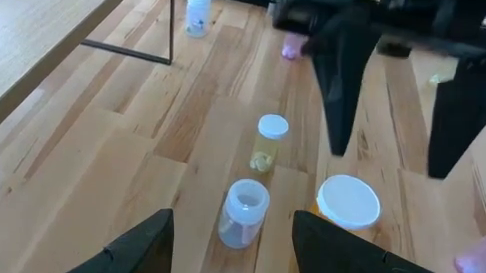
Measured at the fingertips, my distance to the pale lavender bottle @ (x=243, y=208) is 0.132 meters.
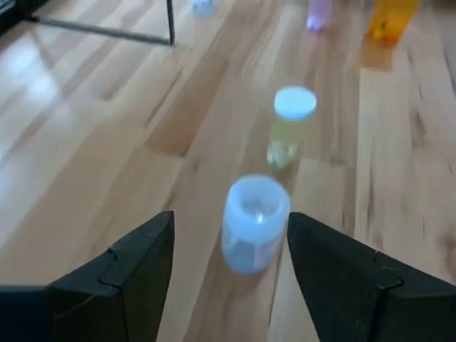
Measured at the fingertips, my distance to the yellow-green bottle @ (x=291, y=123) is 0.115 meters.
